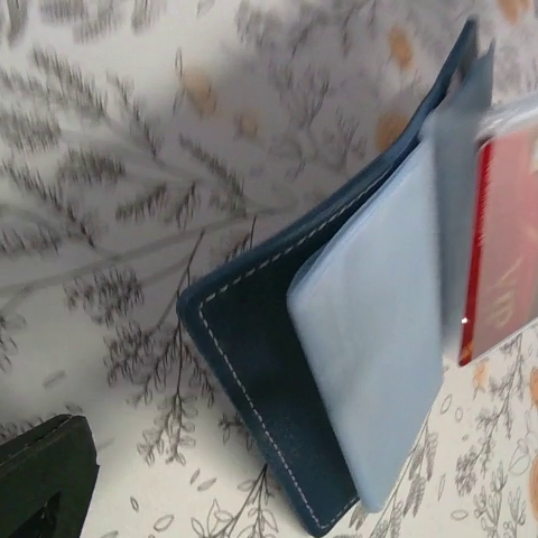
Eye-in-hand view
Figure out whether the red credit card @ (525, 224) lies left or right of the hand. Right
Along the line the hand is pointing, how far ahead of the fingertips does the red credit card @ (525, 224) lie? Roughly 0.072m
